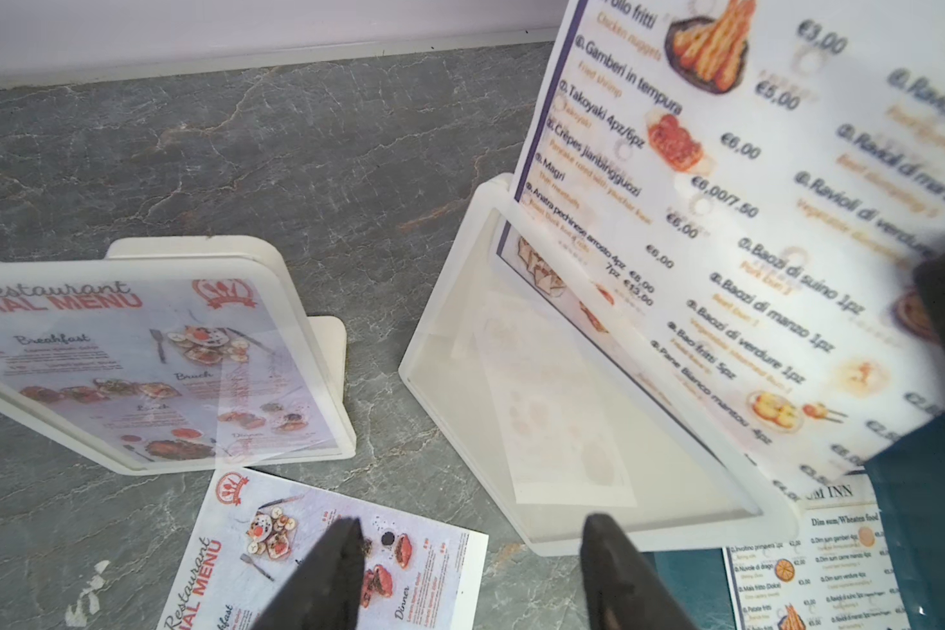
So is the pink menu at (110, 359) left of the fingers, or right of them? left
How far must the jaws travel forward to reach the level of the pink menu at (110, 359)? I need it in centimeters. 10.4 centimeters
